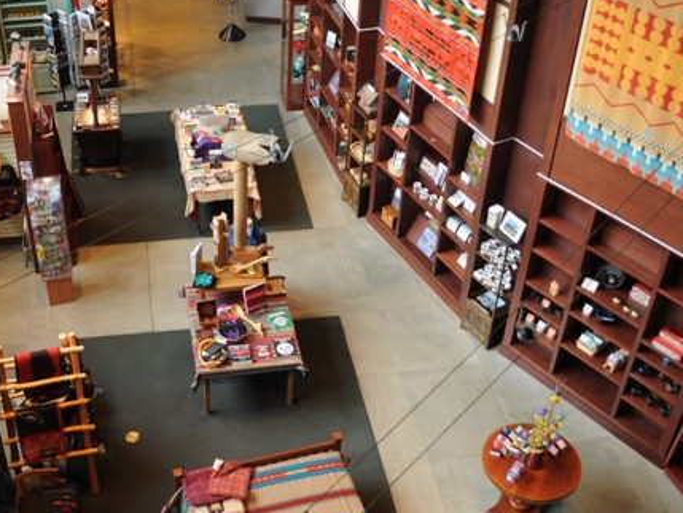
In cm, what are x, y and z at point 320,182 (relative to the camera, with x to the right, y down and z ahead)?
(-27, -94, 1207)

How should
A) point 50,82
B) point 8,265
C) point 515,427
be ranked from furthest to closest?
point 50,82
point 8,265
point 515,427

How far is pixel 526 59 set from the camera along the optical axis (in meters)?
8.43

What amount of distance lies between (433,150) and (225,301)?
9.39 ft

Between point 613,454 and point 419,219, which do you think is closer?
point 613,454

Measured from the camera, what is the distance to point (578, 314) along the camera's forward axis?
8.73 meters

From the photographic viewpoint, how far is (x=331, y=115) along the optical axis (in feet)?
40.7

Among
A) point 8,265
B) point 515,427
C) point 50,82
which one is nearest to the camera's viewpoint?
point 515,427

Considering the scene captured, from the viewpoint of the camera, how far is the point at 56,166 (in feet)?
32.8

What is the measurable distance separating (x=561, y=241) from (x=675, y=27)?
8.29ft

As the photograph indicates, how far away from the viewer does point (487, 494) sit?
27.4 ft

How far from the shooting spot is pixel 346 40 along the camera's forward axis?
1143 centimetres

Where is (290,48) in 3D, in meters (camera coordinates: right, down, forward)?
(-0.71, -2.87, 13.04)

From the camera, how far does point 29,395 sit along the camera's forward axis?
7.68 meters

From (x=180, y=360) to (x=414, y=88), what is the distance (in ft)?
12.1

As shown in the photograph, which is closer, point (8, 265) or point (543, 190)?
point (543, 190)

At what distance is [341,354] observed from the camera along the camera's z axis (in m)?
9.61

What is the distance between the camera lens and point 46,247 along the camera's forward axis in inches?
375

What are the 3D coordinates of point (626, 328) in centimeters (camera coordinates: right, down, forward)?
(248, 63, 866)

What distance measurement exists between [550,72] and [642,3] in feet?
4.52

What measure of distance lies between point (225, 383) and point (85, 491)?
181 centimetres

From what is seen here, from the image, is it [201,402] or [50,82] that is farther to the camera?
[50,82]

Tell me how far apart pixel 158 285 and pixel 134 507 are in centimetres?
295
